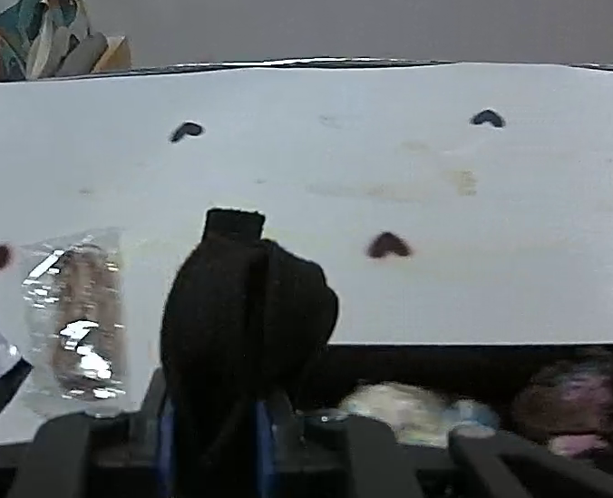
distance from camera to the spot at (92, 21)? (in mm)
1288 mm.
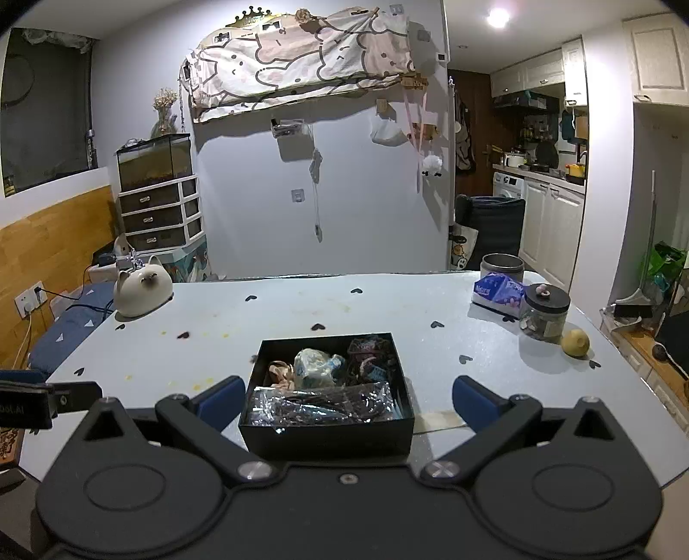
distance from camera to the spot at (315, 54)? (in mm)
1021 mm.
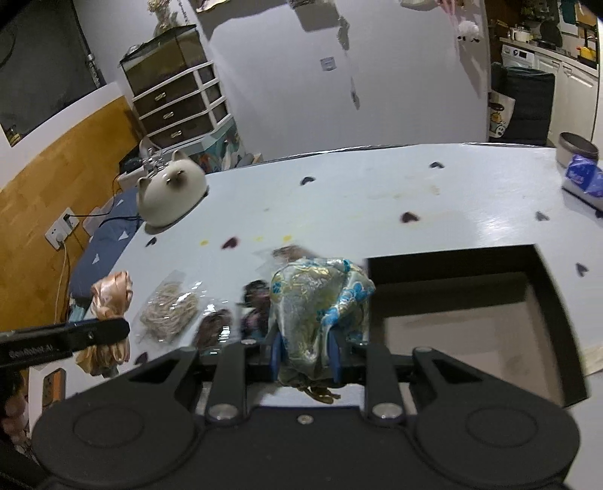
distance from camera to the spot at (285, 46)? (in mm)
875 mm.
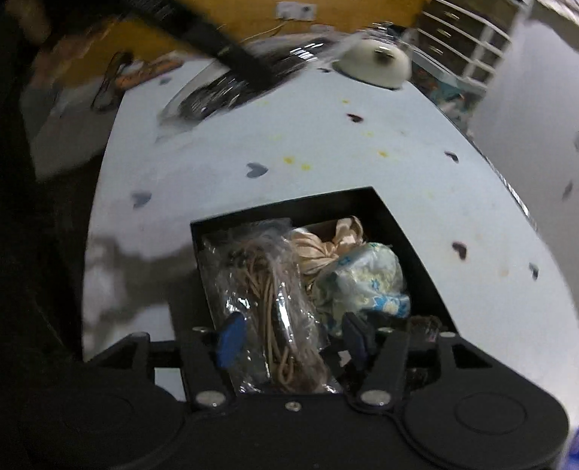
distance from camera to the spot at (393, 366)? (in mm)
66 mm.
